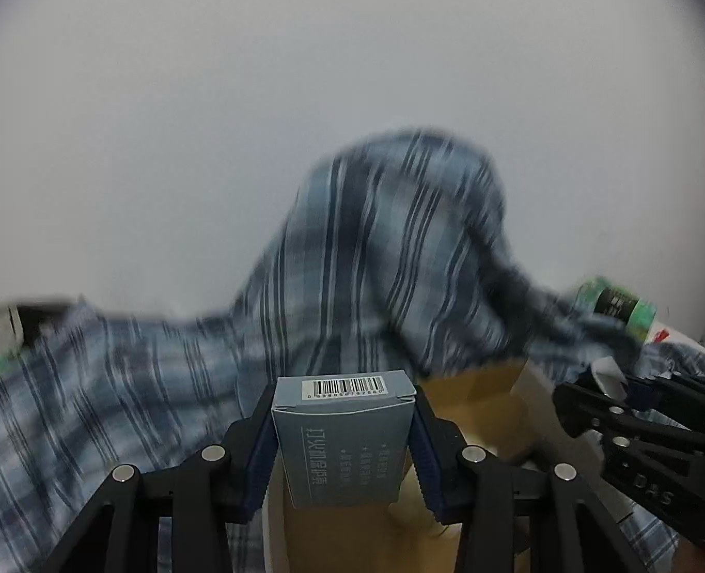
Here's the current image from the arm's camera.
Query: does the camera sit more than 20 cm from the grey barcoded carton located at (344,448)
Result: No.
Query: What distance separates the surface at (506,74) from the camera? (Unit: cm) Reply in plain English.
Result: Around 29.8 cm.
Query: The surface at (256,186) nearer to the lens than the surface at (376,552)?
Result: No.
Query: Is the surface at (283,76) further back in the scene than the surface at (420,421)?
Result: Yes.
